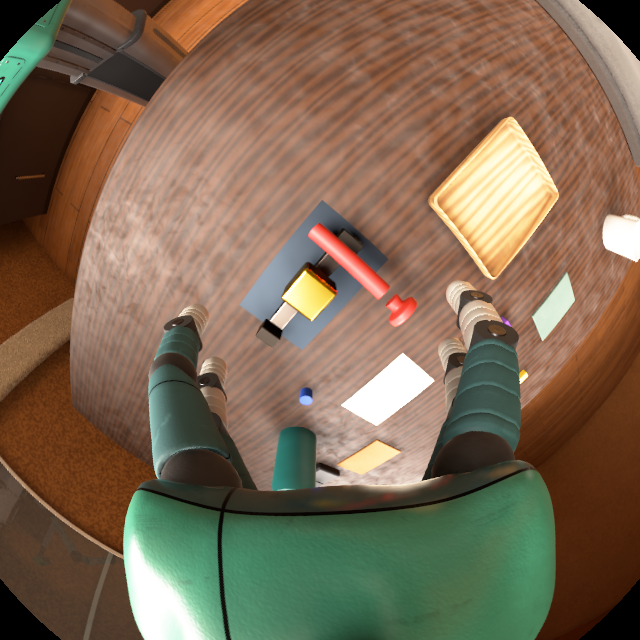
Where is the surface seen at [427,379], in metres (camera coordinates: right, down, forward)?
(0.196, 0.109, 0.415)

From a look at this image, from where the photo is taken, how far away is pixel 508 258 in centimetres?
29.7

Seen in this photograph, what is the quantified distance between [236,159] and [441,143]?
0.277 meters

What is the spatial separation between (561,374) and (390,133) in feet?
8.394

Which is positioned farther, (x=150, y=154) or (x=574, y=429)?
(x=574, y=429)

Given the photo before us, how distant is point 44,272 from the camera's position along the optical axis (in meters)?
0.919

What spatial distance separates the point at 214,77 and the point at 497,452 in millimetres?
440

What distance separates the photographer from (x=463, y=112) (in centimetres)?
22.3

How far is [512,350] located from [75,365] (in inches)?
31.83

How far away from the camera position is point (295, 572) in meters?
0.018

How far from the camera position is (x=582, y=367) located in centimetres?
145.4

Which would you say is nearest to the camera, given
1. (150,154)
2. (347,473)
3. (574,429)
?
(150,154)

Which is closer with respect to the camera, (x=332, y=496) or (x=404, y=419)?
(x=332, y=496)

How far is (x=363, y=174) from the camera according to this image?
0.906 feet

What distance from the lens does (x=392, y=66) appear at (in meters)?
0.200

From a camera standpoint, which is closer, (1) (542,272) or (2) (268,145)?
(2) (268,145)

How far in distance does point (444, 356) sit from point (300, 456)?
1.219 ft

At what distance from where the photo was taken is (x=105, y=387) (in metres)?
0.448

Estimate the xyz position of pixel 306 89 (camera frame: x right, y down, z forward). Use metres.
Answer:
(-0.017, -0.298, 0.222)

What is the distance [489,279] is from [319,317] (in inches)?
11.17

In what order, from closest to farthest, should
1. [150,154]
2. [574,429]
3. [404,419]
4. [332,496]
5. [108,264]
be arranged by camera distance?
1. [332,496]
2. [150,154]
3. [108,264]
4. [404,419]
5. [574,429]

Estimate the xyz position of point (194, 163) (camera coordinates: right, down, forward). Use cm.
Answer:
(-17.2, -21.5, 26.3)

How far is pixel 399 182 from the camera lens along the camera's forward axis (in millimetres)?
279
